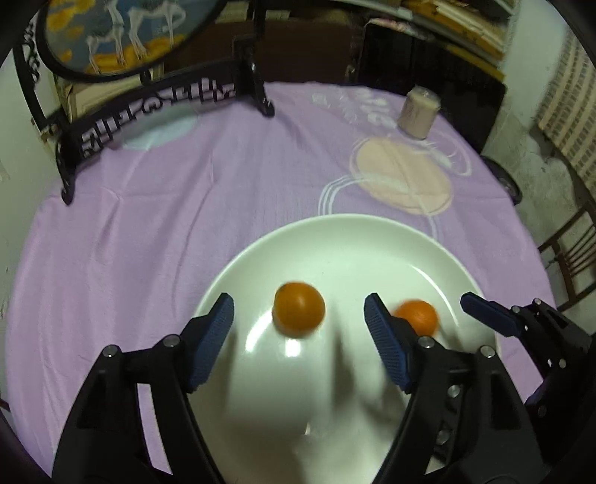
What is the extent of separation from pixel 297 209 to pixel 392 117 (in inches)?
13.04

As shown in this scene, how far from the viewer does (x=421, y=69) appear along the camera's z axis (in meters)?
1.460

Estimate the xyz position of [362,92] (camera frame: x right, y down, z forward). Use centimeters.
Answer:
(15.3, -33.9, 45.0)

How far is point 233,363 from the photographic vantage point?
0.144 m

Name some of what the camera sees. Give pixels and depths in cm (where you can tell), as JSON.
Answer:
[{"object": "dark chair", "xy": [574, 260]}, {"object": "white plate", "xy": [372, 238], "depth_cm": 19.8}]

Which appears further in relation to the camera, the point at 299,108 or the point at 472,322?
the point at 299,108

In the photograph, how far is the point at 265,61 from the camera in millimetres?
774

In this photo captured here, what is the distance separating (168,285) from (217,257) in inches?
2.06

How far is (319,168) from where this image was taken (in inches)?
10.98

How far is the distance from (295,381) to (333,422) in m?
0.045

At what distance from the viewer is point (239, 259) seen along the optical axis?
0.162m

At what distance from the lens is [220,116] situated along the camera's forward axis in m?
0.343

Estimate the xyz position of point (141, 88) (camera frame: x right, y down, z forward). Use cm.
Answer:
(-24.3, -23.0, 23.6)

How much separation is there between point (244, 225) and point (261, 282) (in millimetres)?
70

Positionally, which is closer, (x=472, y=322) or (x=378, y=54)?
(x=472, y=322)

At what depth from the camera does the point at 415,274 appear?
192mm

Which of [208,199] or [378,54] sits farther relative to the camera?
[378,54]

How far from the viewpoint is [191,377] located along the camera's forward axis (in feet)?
0.204
